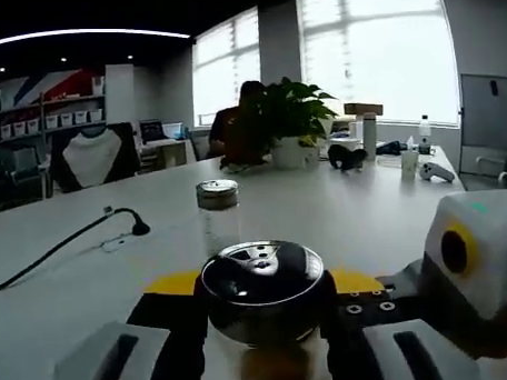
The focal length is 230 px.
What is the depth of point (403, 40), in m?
1.783
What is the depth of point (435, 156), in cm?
105.6
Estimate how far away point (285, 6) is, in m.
2.471
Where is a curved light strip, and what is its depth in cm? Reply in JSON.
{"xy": [129, 31], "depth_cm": 267.6}
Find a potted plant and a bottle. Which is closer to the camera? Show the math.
Potted plant: pixel (279, 121), depth ≈ 90.0 cm
Bottle: pixel (218, 199), depth ≈ 26.9 cm
Depths: 26.9 < 90.0
Closer: bottle
